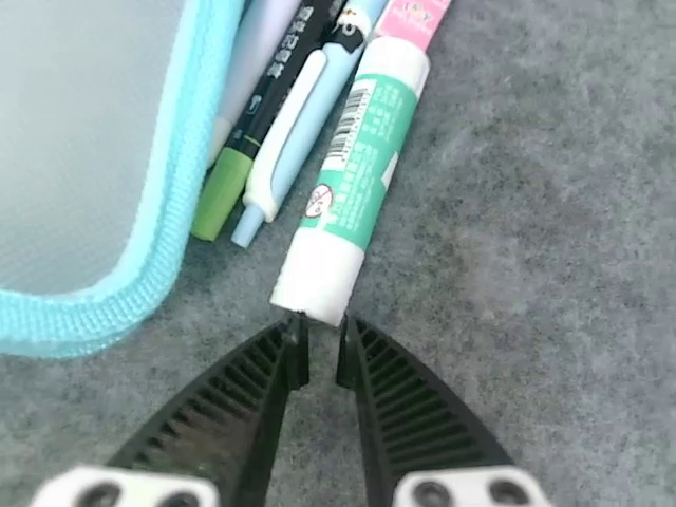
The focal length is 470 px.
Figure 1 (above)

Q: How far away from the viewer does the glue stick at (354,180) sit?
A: 131 mm
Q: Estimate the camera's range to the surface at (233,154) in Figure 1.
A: 131 mm
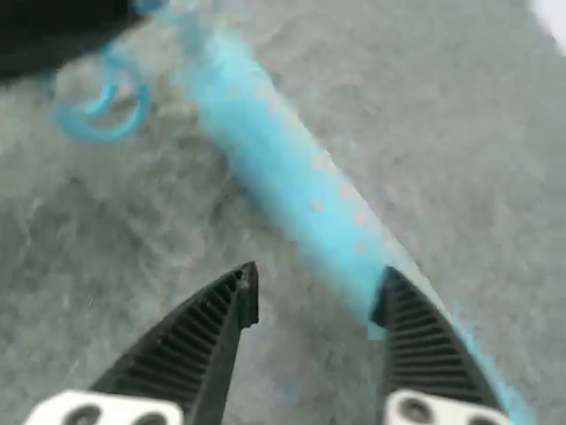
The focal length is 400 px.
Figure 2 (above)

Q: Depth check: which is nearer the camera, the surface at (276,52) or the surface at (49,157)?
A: the surface at (49,157)
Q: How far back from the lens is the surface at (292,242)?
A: 250 mm
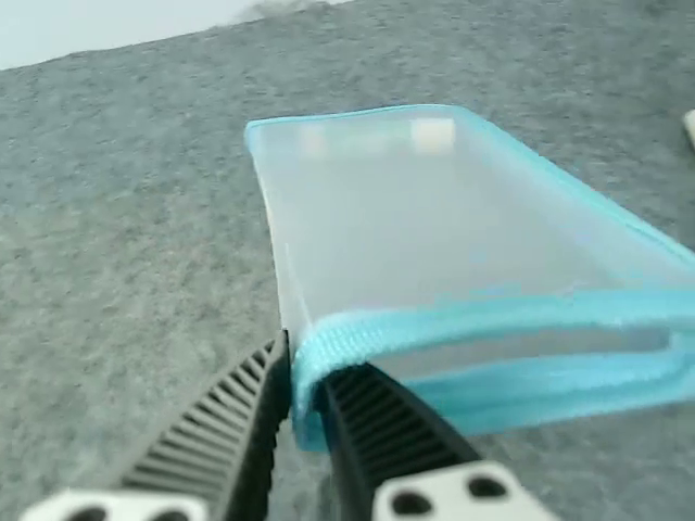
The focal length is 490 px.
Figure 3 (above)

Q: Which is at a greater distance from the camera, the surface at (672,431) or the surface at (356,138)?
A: the surface at (356,138)
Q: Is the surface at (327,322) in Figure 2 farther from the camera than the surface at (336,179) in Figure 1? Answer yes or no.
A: yes
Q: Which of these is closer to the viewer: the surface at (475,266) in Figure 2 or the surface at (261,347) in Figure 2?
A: the surface at (261,347) in Figure 2
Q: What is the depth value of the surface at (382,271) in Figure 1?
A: 142 mm
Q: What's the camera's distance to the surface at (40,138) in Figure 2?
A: 214 mm
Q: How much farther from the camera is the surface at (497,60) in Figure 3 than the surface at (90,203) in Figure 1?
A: 226 mm
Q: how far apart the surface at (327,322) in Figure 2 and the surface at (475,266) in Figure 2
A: 126 mm
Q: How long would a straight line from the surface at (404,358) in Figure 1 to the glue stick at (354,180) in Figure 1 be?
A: 50 mm
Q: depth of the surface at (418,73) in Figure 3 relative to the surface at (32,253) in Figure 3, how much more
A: 81 mm
